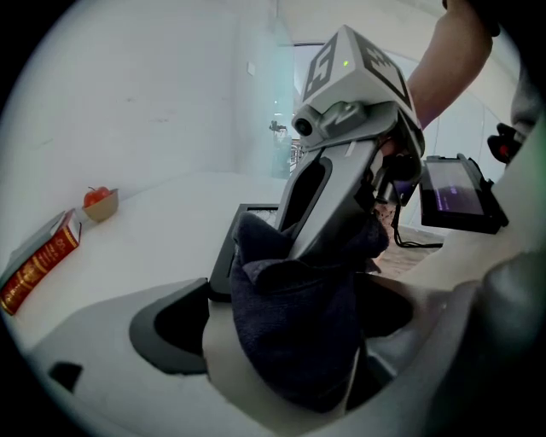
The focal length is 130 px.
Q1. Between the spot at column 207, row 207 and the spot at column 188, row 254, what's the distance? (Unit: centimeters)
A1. It's about 12.5 cm.

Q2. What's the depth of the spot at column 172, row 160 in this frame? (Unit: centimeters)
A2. 42.5 cm or so.

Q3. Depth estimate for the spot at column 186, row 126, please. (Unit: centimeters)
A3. 42.8 cm, roughly.

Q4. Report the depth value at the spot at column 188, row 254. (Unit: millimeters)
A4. Maybe 135 mm.

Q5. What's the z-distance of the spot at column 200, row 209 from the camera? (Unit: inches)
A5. 9.1 in or so.

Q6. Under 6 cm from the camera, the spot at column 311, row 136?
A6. No.

